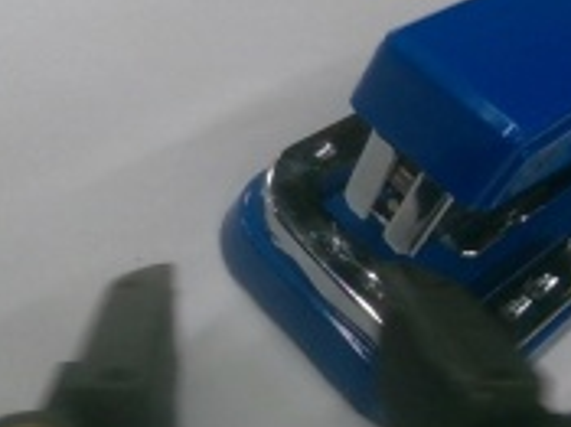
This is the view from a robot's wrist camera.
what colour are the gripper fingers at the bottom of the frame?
They're dark grey, close to black.
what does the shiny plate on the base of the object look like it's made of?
It looks like polished metal.
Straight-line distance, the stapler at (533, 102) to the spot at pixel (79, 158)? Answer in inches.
3.4 inches.
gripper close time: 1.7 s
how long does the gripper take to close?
1.7 s
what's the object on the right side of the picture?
It's a stapler.
